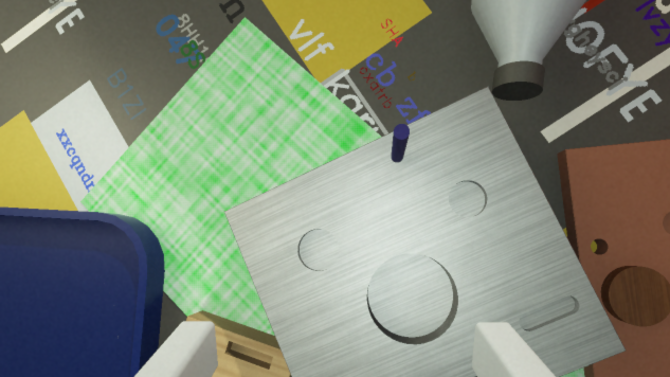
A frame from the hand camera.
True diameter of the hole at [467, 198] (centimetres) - 2.2 cm
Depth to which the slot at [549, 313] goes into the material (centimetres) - 0.5 cm
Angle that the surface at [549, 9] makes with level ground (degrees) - 32 deg
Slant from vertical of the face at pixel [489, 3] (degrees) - 21 deg
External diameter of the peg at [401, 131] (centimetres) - 0.7 cm
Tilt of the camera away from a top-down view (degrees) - 11 deg
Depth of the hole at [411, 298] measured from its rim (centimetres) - 1.6 cm
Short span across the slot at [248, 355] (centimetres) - 0.9 cm
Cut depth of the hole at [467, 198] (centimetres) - 0.5 cm
